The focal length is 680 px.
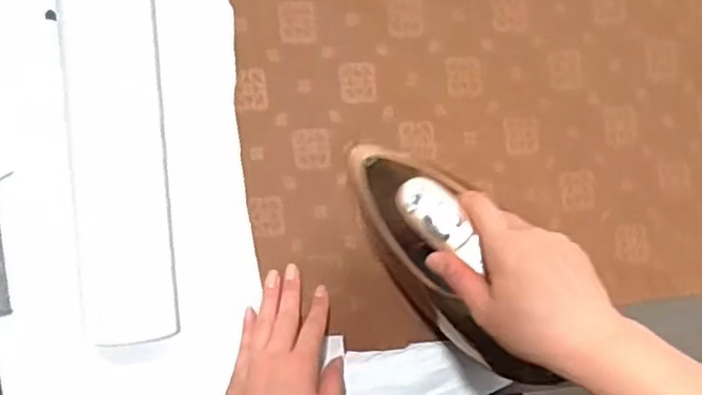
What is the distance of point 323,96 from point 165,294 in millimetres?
220

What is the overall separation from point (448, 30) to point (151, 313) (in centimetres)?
35.8

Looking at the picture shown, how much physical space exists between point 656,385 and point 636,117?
332 mm

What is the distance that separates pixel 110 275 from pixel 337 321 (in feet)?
0.629

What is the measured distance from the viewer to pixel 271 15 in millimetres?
628

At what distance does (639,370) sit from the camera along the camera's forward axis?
0.372 metres

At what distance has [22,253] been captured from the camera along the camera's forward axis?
2.050ft

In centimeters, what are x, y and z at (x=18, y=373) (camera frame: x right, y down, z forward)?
(-28.1, 15.4, 62.0)

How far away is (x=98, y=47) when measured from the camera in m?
0.599

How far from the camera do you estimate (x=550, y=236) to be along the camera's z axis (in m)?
0.447

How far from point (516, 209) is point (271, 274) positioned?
0.753 ft

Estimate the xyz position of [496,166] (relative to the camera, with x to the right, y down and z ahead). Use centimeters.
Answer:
(13.5, -2.8, 61.8)

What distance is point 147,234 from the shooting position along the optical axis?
602 mm

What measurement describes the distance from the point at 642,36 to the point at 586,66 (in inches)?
2.54

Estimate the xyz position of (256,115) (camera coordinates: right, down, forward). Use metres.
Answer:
(-0.079, -0.071, 0.626)

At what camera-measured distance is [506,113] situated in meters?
0.621

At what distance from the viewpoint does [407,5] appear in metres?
0.628

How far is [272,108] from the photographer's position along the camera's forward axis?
62.6cm
